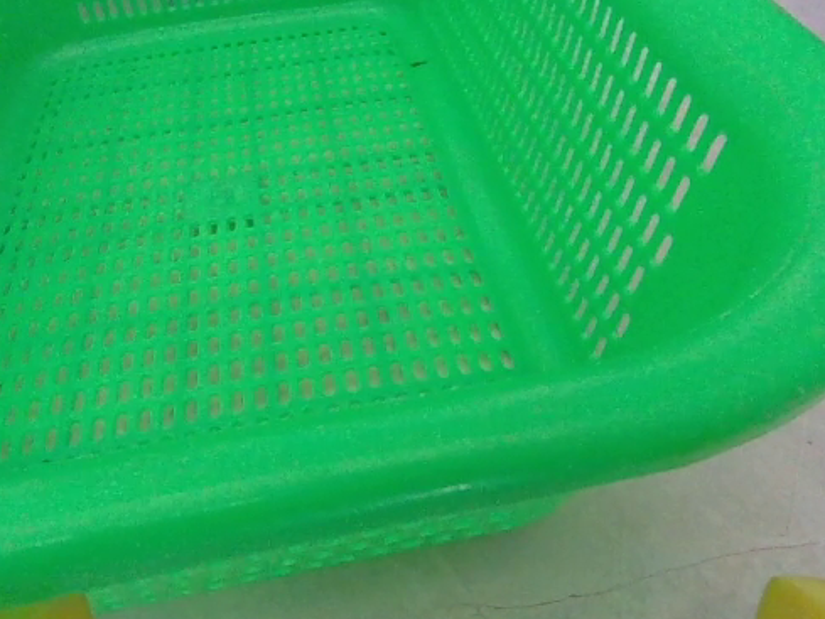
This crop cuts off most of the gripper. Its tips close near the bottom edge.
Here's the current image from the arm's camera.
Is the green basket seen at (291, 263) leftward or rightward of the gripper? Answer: left
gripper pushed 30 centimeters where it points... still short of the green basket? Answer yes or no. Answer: no
